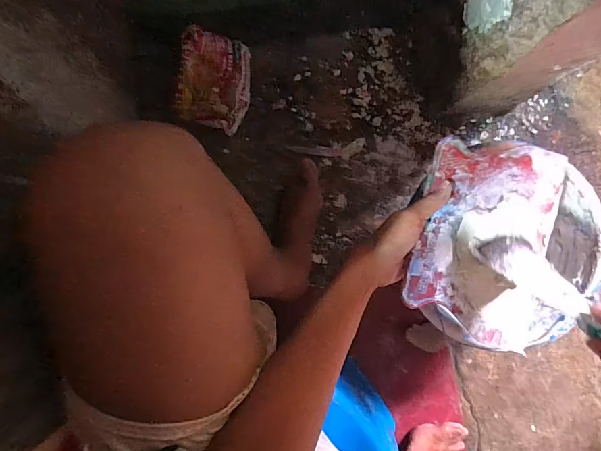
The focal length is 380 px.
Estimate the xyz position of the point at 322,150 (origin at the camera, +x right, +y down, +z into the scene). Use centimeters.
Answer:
(3.7, -12.6, 63.5)

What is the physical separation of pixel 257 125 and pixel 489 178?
1.212 feet

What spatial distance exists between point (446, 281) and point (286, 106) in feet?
1.28

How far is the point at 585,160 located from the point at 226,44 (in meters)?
0.63

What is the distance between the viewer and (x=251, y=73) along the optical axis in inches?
24.22

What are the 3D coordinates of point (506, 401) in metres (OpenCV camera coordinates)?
(0.338, 0.289, 0.624)

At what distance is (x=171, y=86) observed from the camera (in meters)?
0.56

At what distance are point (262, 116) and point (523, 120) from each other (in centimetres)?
44.0

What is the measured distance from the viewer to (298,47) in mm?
622

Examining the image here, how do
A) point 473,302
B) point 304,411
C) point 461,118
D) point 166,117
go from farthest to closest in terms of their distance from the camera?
1. point 461,118
2. point 166,117
3. point 473,302
4. point 304,411

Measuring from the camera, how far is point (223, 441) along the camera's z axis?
0.28 meters

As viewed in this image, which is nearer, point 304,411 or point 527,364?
point 304,411

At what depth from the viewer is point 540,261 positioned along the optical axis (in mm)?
351

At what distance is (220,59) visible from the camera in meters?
0.56

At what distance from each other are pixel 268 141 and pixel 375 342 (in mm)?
376

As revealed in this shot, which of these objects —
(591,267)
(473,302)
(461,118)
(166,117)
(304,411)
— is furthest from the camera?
(461,118)

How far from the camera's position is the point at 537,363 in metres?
0.63

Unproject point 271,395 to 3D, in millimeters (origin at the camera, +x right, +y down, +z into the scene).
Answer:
(-23, 136, 303)

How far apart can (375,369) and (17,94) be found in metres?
0.59

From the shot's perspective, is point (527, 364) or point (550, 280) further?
point (527, 364)

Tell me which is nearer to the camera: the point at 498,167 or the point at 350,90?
the point at 498,167

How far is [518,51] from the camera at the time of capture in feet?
1.33

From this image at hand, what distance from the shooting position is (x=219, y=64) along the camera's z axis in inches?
22.26
